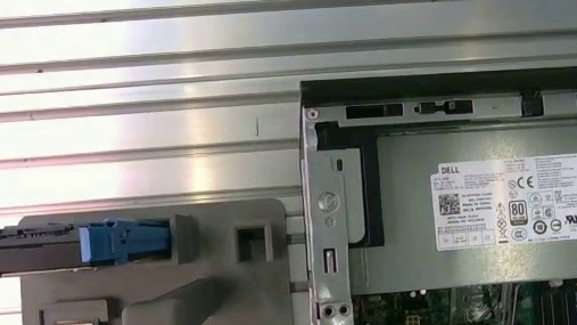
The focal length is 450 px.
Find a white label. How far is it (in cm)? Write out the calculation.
Position in the image: (508, 201)
Endpoints: (506, 159), (513, 243)
Size in pixels = sqrt((513 - 506)^2 + (243 - 159)^2) = 84 px
True size ≈ 4.2 cm
Depth = focal length * true size / size in pixels = 450 * 4.2 / 84 = 22.5 cm
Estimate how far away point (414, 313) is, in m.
0.36
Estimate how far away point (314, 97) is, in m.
0.21
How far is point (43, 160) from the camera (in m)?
0.38
